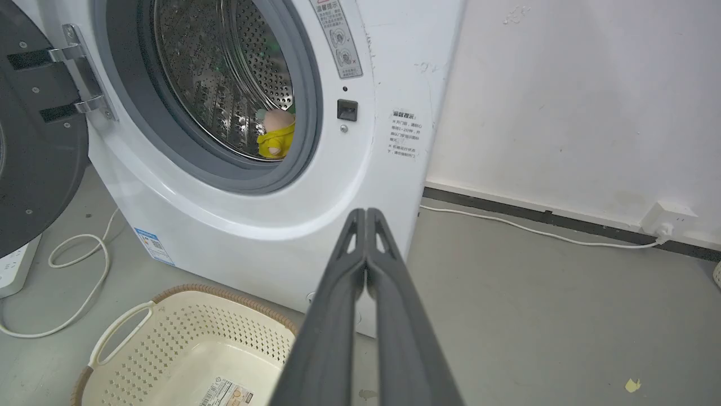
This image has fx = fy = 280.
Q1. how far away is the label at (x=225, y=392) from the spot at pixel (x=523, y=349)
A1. 0.603 m or so.

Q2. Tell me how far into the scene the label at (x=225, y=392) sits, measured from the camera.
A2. Estimated at 0.493 m.

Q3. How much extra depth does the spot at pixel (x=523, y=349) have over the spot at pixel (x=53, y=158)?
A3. My estimate is 0.180 m.

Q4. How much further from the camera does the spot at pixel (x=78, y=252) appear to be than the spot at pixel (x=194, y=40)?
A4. Around 0.292 m deeper.

